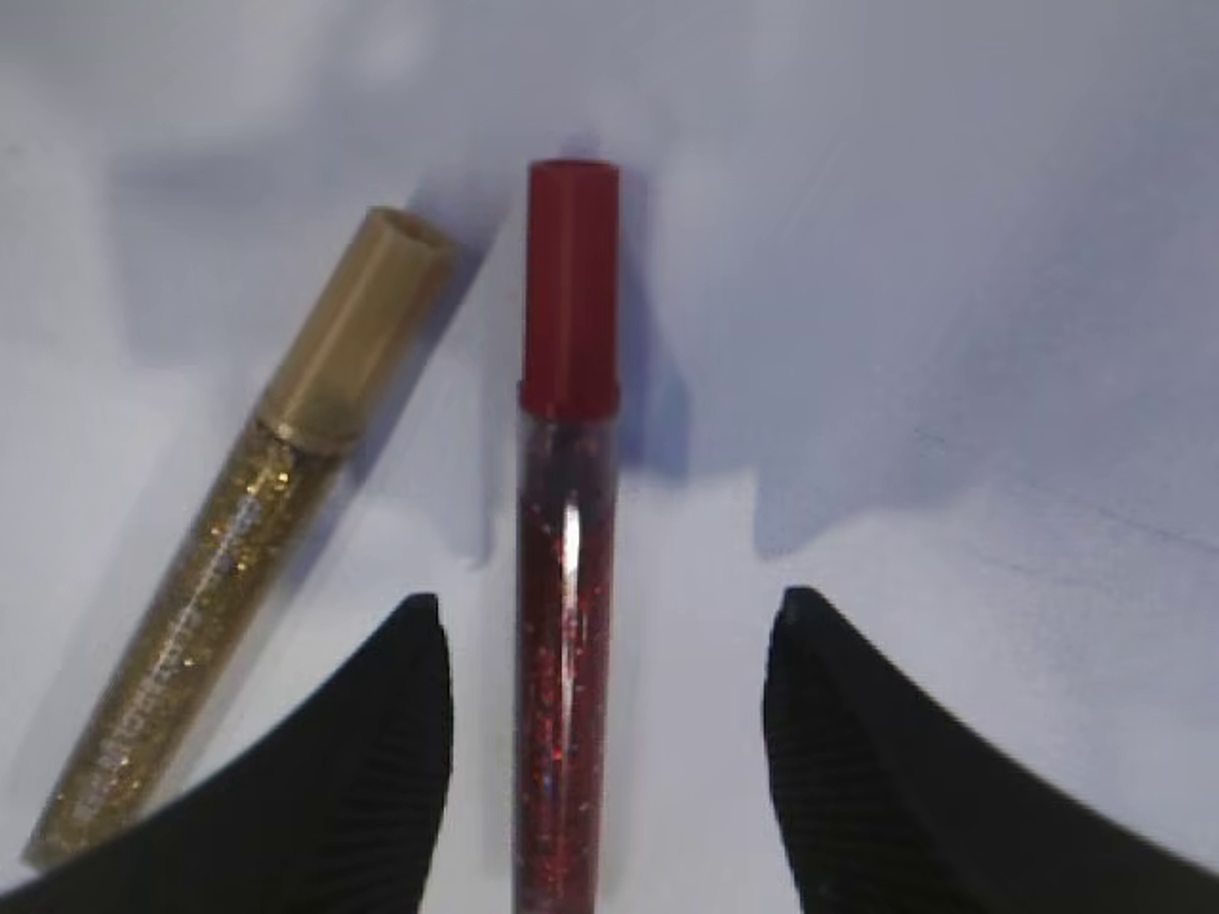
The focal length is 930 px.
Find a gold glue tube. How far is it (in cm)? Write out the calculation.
Position in the image: (311, 414)
Edge pixels: (192, 523), (277, 571)
Size in pixels = √((277 - 192)² + (571 - 523)²) = 98 px
True size ≈ 1.3 cm
Depth = focal length · true size / size in pixels = 930 · 1.3 / 98 = 12.3 cm
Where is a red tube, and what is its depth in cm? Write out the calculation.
Position in the image: (568, 385)
Edge pixels: (518, 536), (611, 538)
Size in pixels = √((611 - 518)² + (538 - 536)²) = 93 px
True size ≈ 1.3 cm
Depth = focal length · true size / size in pixels = 930 · 1.3 / 93 = 13.0 cm
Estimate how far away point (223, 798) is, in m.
0.074
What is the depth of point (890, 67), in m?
0.118
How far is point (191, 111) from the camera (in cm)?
12.2
